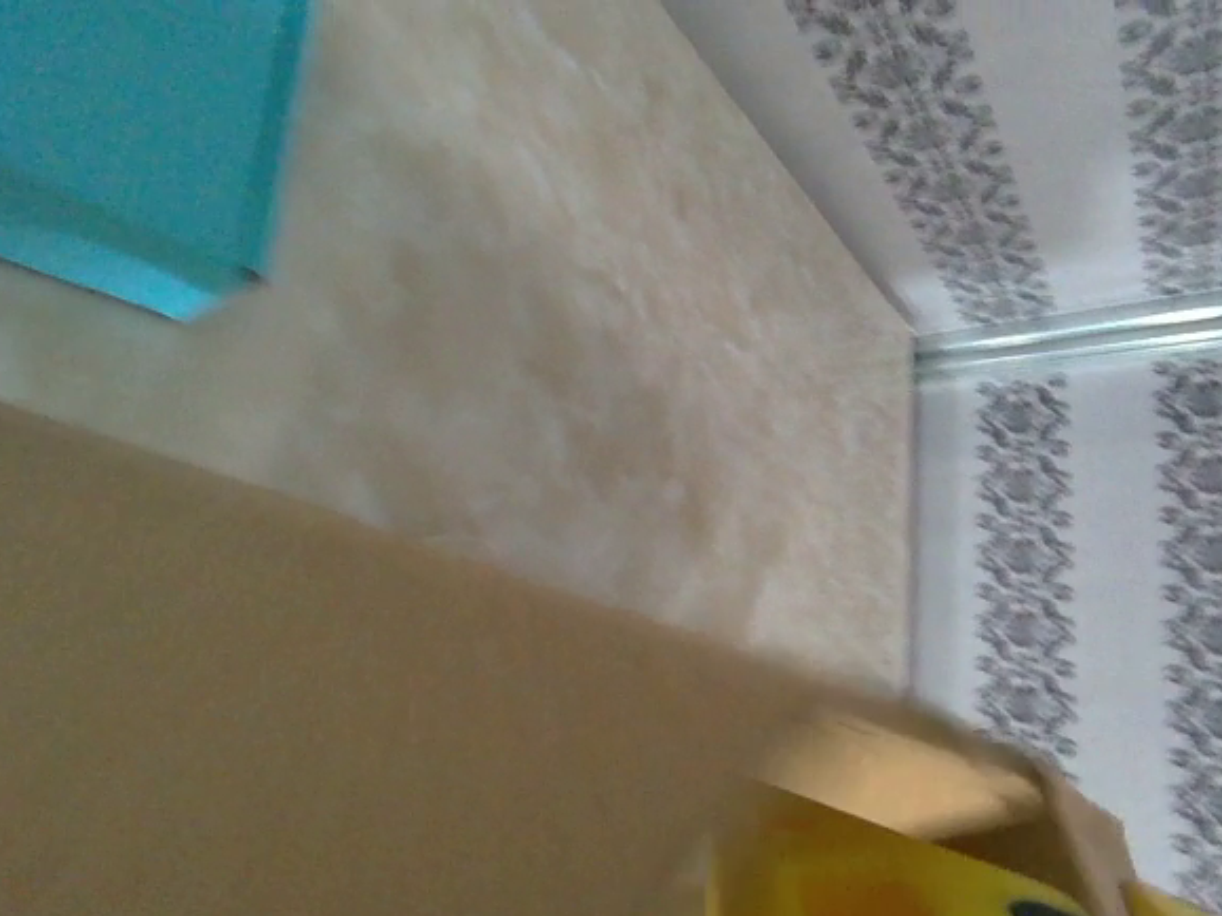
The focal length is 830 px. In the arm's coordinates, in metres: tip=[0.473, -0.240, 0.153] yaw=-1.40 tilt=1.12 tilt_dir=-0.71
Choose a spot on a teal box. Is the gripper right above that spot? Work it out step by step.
Teal box: at (125, 117)
Where the gripper would land: (79, 738)
Error right in the picture: about -0.018 m, ignoring height (the point only appears right of the landing spot because of the viewpoint)
Error up in the picture: about 0.111 m
Picture right, in the arm's axes = (cos(yaw), sin(yaw)) = (cos(-1.40), sin(-1.40)) = (0.170, -0.985)
Picture up, in the arm's axes = (-sin(yaw), cos(yaw)) = (0.985, 0.170)
Move = error right * picture right + error up * picture up = -0.018 * (0.170, -0.985) + 0.111 * (0.985, 0.170) = (0.106, 0.037) m
Target = tip + move = (0.473, -0.240) + (0.106, 0.037) = (0.579, -0.203) m
Length of the move = sqrt(0.106^2 + 0.037^2) = 0.112 m
Lined up (within 0.02 m)? 0.112 >= 0.02, so no
